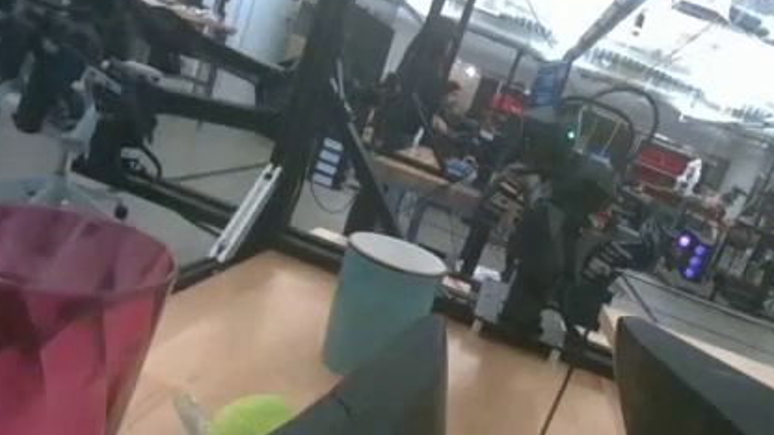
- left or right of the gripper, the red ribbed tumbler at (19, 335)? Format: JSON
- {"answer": "left"}
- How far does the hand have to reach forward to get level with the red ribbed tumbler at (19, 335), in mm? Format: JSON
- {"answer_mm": 96}
